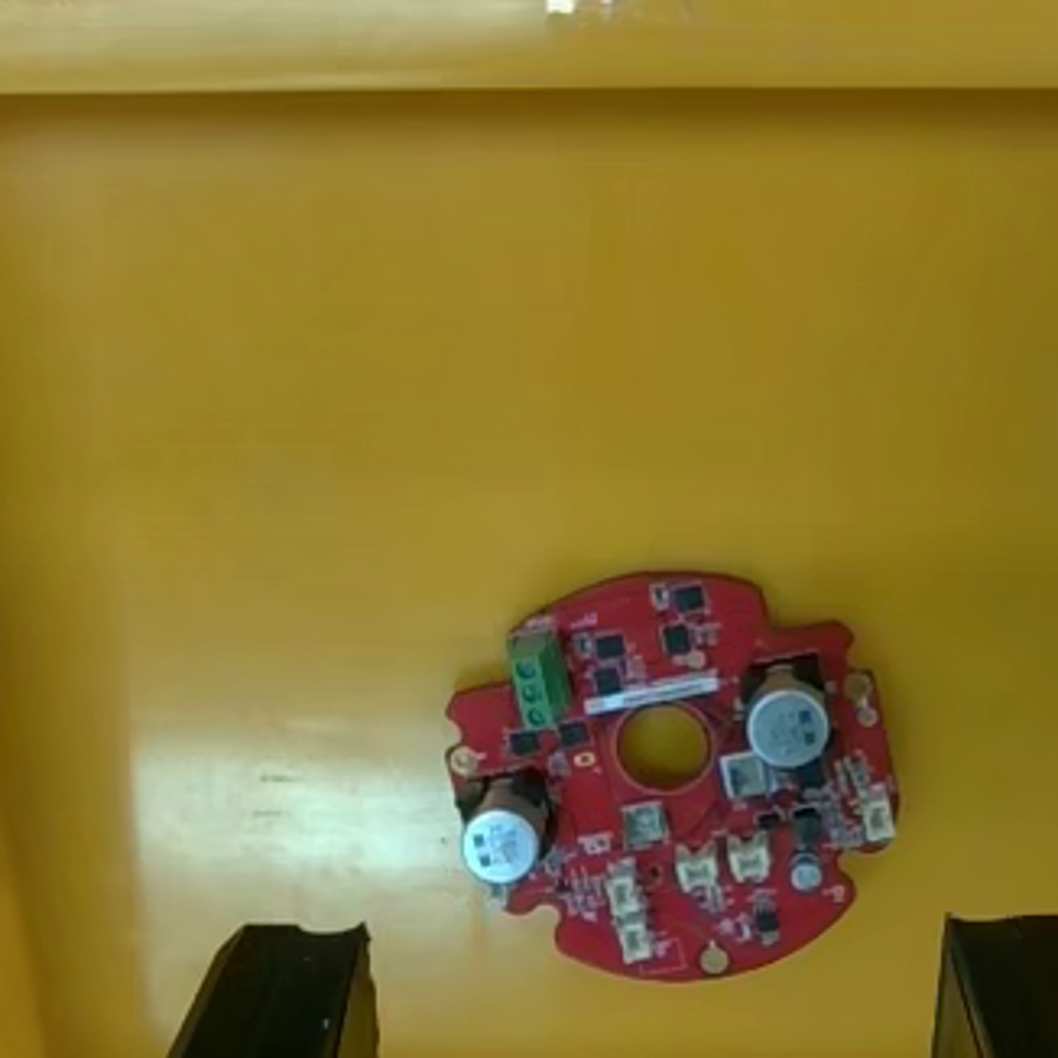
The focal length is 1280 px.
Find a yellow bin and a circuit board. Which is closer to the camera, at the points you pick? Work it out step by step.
Yellow bin: at (978, 24), depth ≈ 16.7 cm
Circuit board: at (553, 780), depth ≈ 26.7 cm
Depths: 16.7 < 26.7
Closer to the camera: yellow bin
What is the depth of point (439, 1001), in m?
0.297
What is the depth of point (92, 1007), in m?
0.300
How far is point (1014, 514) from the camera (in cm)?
25.7
